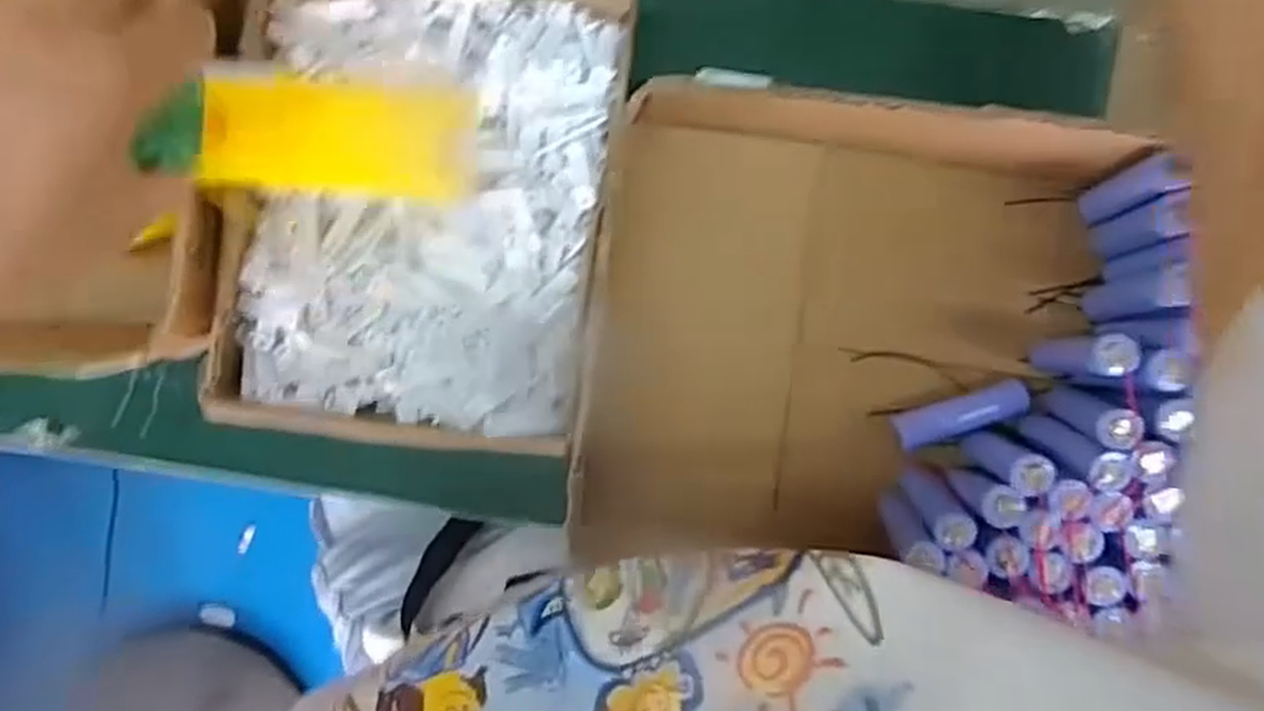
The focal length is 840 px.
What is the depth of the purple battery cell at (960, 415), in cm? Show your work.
Endpoints: (894, 435), (1030, 393)
Real size ≈ 7.2 cm
Size in pixels = √((1030 - 894)² + (435 - 393)²) = 142 px
Depth = focal length · real size / size in pixels = 840 · 7.2 / 142 = 42.6 cm
